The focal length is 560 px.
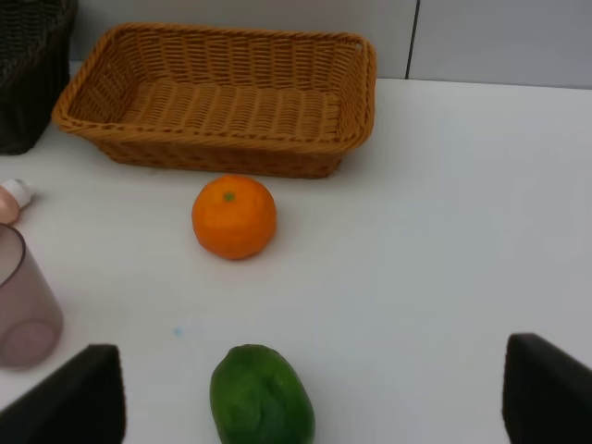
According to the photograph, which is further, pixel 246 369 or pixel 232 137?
pixel 232 137

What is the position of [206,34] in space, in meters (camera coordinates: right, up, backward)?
(-0.098, 0.210, -0.618)

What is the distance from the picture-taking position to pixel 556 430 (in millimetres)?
104

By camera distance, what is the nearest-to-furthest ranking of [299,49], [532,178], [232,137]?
[232,137]
[532,178]
[299,49]

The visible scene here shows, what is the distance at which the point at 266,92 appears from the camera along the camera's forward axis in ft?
2.093

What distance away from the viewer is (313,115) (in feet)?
1.984

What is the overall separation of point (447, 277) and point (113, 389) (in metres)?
0.381

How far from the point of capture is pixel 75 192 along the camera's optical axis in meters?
0.546

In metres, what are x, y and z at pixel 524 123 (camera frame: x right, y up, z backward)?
(0.248, 0.110, -0.609)

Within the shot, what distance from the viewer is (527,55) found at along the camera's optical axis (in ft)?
2.088

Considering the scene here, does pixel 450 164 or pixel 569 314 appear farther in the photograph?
pixel 450 164

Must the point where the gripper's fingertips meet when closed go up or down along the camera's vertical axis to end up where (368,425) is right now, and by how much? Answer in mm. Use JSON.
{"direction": "down", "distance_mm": 104}

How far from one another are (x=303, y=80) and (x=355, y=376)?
1.182 ft

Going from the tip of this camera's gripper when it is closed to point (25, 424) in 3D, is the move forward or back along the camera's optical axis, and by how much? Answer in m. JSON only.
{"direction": "back", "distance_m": 0.032}

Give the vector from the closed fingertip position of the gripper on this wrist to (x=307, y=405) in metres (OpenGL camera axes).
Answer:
(0.003, -0.079, -0.221)

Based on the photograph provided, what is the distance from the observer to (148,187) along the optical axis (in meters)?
0.550

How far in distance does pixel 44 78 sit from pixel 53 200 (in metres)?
0.133

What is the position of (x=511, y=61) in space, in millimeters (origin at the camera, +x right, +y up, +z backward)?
(248, 188, -644)

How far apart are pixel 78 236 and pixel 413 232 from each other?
11.91 inches

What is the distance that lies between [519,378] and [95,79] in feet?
1.809

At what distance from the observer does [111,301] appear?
45.6 cm

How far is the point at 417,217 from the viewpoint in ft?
1.688

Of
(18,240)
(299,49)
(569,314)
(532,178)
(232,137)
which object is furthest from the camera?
(299,49)

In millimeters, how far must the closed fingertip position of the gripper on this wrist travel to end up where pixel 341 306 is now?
330

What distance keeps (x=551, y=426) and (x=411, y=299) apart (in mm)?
348

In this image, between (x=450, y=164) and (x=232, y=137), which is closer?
(x=232, y=137)

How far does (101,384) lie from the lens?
11.7 centimetres
